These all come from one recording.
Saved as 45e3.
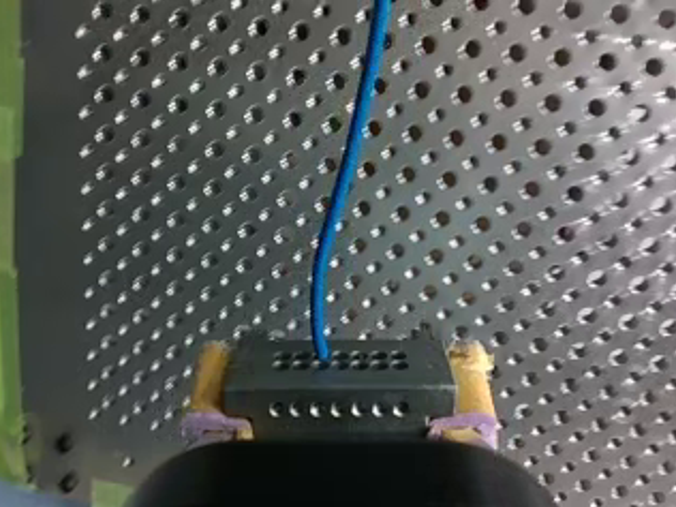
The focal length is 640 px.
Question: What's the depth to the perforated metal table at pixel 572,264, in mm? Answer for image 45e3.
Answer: 323

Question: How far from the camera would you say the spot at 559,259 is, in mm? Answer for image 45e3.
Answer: 323

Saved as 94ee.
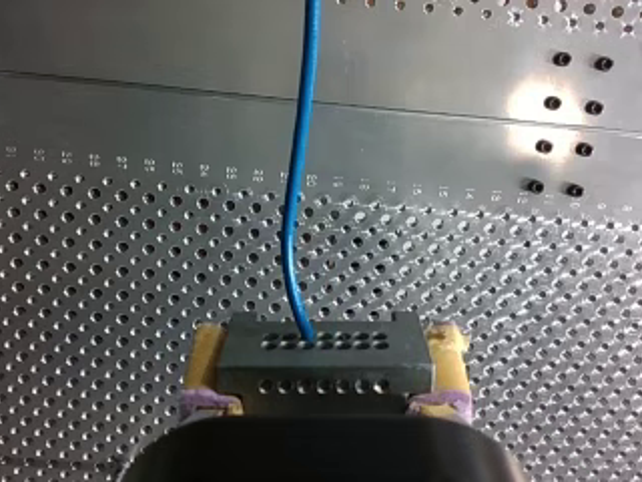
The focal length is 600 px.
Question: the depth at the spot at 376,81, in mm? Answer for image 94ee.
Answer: 440

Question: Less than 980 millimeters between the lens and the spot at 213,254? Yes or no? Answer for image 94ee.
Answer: yes

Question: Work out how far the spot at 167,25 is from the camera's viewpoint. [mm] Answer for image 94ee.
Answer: 427

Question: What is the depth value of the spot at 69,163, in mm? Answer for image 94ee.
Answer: 452

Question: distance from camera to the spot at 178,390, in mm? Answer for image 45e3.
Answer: 381

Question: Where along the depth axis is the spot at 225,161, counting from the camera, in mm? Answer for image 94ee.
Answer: 454

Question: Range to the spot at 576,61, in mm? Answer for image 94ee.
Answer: 439

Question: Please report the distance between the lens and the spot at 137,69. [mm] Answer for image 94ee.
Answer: 434

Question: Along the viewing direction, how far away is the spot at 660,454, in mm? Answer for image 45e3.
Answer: 347

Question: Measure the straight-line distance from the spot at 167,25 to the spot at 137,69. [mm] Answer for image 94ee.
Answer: 38

